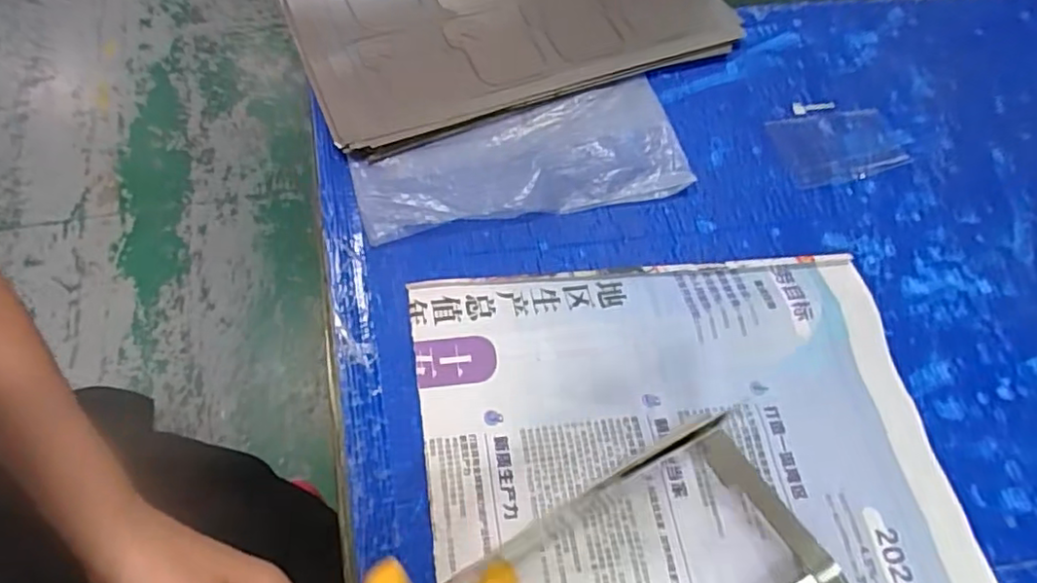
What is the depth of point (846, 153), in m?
0.432
